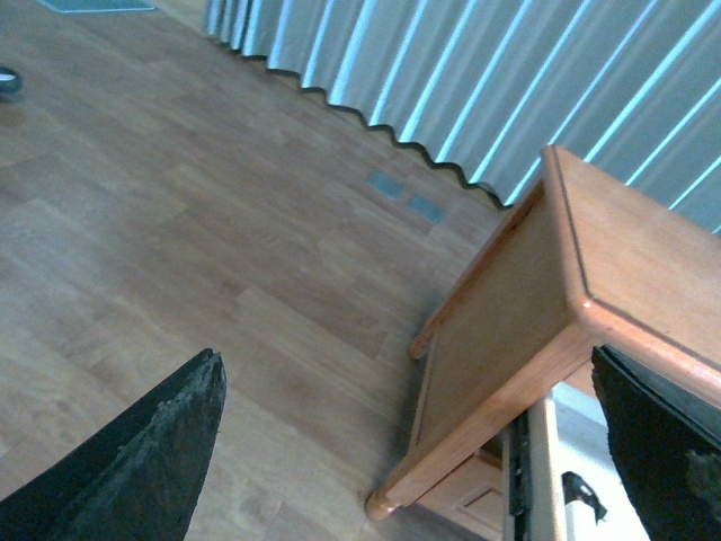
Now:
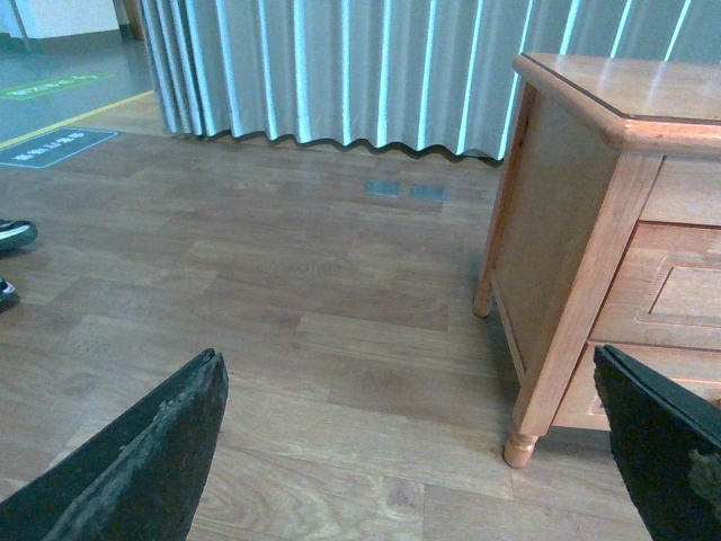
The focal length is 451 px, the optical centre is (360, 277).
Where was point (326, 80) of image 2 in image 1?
[378, 55]
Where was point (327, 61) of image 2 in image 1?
[387, 37]
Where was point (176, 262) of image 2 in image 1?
[151, 177]
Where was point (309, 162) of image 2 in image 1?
[328, 127]
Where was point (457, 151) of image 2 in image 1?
[471, 179]
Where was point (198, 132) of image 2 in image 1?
[234, 46]
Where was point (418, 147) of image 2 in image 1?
[437, 159]
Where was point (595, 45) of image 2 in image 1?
[637, 143]
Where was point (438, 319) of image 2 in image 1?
[372, 344]
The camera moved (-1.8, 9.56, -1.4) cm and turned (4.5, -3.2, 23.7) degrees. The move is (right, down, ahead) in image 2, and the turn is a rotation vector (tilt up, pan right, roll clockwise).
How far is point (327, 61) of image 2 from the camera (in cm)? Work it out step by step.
Match in image 1: (387, 37)
Lens distortion: small
With the camera's turn undone = (387, 37) rotated by (-4.5, 3.2, -23.7) degrees = (322, 84)
Shift in y = 84 − 61 = 23 px
Pixels from centre = 84 − 277 = -193 px
Depth = (focal length × move down − pixels from centre × move ahead) ÷ shift = (451 × 9.56 − (-193) × (-1.4)) ÷ 23 = (4311.56 − 270.2) ÷ 23 = 4041.36 ÷ 23 = 175.7 cm
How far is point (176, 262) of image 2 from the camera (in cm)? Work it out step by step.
Match in image 1: (151, 177)
Lens distortion: small
With the camera's turn undone = (151, 177) rotated by (-4.5, 3.2, -23.7) degrees = (167, 299)
Shift in y = 299 − 262 = 37 px
Pixels from centre = 299 − 277 = 22 px
Depth = (focal length × move down − pixels from centre × move ahead) ÷ shift = (451 × 9.56 − 22 × (-1.4)) ÷ 37 = (4311.56 − (-30.8)) ÷ 37 = 4342.36 ÷ 37 = 117.4 cm
